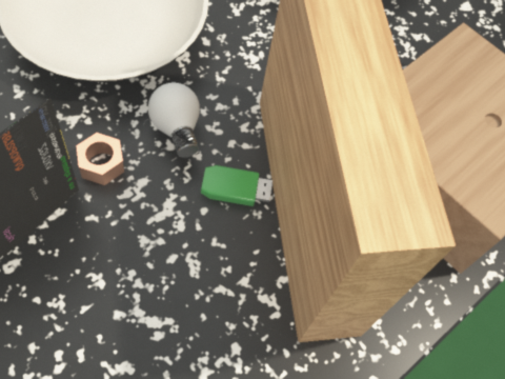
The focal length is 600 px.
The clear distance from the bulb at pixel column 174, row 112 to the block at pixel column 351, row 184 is 4.2 centimeters.
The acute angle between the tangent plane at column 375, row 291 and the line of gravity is 0°.
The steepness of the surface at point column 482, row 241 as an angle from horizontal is 90°.
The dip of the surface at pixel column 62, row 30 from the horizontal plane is 0°.
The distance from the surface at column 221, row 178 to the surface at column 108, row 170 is 6.7 centimeters.
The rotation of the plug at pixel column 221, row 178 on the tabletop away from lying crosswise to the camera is 8°.
